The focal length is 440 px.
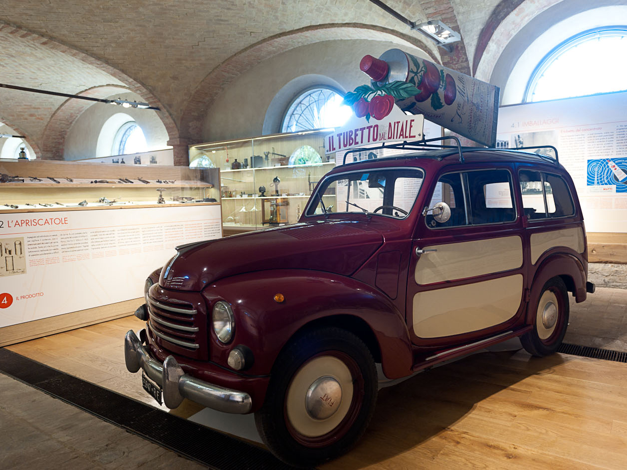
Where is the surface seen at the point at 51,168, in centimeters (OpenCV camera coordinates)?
(-317, -81, 538)

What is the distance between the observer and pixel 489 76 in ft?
25.1

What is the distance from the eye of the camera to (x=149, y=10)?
347 inches

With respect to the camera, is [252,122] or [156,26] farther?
[252,122]

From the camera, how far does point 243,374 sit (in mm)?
2054

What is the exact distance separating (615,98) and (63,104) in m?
17.1

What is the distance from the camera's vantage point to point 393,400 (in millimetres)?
2986

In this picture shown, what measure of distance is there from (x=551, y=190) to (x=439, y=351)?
75.0 inches

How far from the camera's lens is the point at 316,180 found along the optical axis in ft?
29.8

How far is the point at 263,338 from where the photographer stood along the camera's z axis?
204 cm

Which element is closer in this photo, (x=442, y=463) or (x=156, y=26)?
(x=442, y=463)

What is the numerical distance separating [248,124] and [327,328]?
10.1 m

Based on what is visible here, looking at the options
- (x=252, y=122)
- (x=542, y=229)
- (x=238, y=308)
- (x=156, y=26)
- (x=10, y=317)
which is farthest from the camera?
(x=252, y=122)

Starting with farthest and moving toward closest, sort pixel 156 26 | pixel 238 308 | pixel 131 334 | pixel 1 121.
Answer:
1. pixel 1 121
2. pixel 156 26
3. pixel 131 334
4. pixel 238 308

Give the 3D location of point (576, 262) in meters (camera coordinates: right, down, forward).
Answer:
(2.28, 0.24, 3.76)

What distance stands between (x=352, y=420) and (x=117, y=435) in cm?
142

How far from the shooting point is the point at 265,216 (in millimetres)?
10031

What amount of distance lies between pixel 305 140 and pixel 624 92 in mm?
5590

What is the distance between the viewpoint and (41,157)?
704 inches

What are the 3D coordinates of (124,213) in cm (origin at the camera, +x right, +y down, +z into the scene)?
(-228, -26, 537)

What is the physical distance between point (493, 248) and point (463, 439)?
1.28 m

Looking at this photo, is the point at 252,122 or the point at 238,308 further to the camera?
the point at 252,122

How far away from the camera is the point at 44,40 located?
9.98m
